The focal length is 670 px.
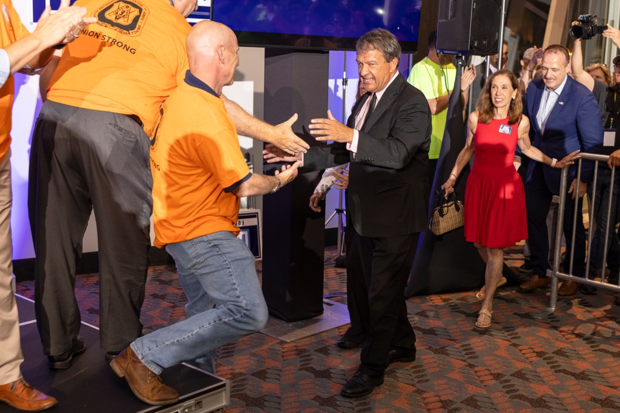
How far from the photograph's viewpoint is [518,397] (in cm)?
346

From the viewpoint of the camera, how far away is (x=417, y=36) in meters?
4.80

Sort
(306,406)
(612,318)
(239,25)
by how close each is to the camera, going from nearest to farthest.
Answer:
(306,406)
(239,25)
(612,318)

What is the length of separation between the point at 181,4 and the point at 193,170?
88 cm

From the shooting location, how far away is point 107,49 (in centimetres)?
278

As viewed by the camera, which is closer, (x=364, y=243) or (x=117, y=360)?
(x=117, y=360)

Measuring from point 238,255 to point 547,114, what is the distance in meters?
3.56

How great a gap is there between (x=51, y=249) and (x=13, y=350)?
47 cm

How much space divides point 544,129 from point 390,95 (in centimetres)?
237

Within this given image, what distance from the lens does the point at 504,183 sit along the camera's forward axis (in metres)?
4.67

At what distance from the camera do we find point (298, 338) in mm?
4199

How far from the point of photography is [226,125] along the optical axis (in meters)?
2.56

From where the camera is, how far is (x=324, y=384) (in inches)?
140

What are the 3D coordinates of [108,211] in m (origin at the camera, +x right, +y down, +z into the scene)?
(-0.85, 0.02, 2.83)

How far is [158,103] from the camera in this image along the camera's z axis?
9.41ft

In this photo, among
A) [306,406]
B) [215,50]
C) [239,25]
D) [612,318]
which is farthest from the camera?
[612,318]

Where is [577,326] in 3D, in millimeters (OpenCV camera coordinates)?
(1832, 820, 4625)

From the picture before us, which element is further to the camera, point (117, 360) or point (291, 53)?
point (291, 53)

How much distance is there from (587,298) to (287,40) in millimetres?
3080

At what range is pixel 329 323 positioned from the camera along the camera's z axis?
447 centimetres

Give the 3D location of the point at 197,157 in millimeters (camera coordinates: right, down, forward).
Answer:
(-429, -188, 2574)

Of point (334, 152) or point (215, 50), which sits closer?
point (215, 50)

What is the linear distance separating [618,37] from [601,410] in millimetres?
3311
